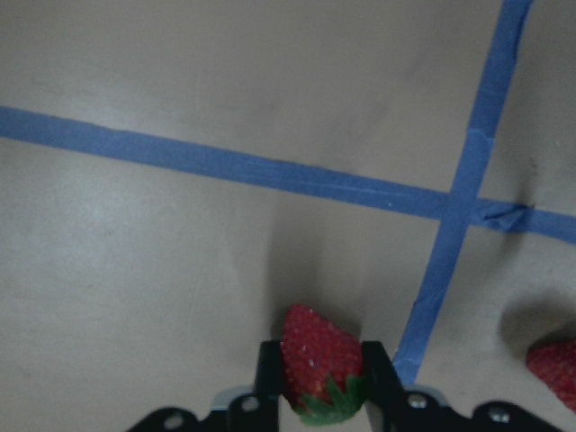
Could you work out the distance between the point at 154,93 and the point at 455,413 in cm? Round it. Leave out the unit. 13
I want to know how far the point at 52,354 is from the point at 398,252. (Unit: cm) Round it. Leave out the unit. 13
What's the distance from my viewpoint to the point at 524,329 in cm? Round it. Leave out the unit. 16
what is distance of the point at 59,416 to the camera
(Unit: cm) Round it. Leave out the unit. 16
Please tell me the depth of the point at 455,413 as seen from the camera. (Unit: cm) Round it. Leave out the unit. 11
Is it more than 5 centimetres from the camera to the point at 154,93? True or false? true
